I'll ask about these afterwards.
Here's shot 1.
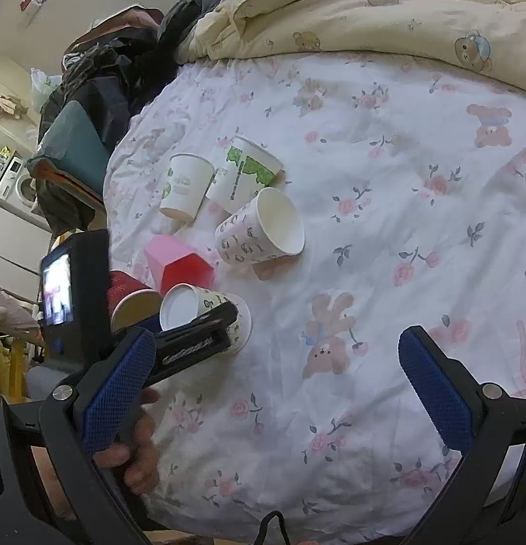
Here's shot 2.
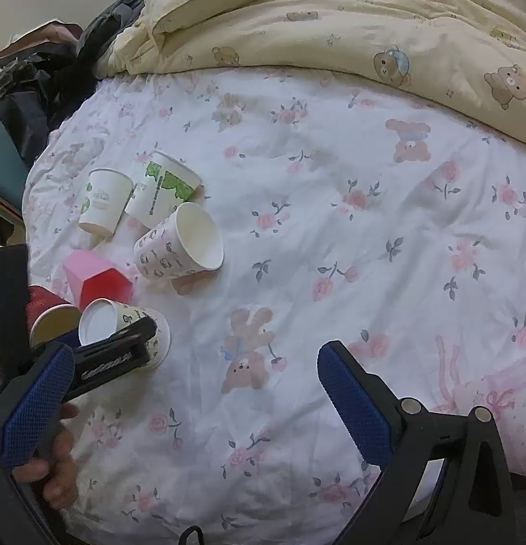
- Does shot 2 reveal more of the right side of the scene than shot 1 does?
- Yes.
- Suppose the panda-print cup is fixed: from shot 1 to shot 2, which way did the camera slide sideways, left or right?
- Right.
